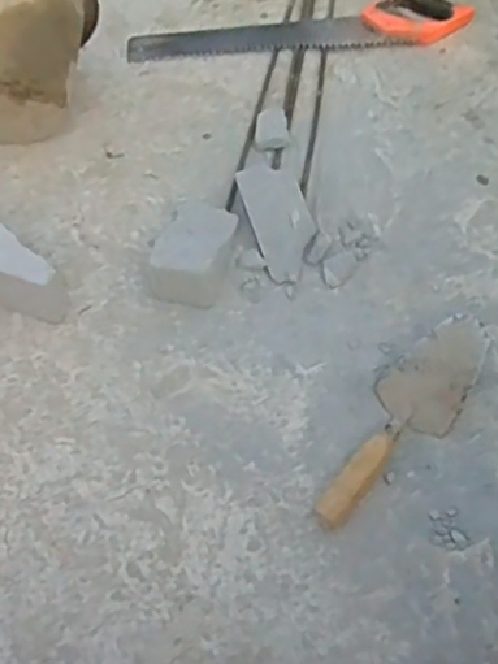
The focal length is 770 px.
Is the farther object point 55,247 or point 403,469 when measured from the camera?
point 55,247

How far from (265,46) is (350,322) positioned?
56.0 cm

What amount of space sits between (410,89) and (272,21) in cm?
28.0

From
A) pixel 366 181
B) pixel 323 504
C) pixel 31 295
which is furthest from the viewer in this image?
pixel 366 181

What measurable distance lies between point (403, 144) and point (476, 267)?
0.802 feet

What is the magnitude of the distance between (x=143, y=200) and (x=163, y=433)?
1.186ft

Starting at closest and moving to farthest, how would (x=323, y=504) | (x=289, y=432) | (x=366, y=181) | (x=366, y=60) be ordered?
(x=323, y=504), (x=289, y=432), (x=366, y=181), (x=366, y=60)

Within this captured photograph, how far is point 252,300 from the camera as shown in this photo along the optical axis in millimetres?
963

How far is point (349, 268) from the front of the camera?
97.9 centimetres

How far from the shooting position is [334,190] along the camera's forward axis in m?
1.069

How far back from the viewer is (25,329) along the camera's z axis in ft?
3.108

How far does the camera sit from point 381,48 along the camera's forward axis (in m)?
1.245

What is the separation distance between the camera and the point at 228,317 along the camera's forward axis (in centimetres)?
95.2

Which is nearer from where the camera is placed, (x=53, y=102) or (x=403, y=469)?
(x=403, y=469)

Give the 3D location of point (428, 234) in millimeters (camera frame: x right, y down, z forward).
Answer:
(234, -125, 1011)

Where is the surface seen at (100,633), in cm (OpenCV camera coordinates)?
(-14.5, 29.6, 72.8)

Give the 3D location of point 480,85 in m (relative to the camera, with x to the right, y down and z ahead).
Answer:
(0.353, -0.373, 1.202)

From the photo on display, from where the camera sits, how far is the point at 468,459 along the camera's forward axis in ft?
2.723

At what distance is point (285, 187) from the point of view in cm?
102.0

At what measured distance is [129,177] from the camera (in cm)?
109.0

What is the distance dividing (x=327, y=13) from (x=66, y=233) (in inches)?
24.12

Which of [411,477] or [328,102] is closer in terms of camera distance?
[411,477]

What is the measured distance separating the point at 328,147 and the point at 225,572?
63.8 cm
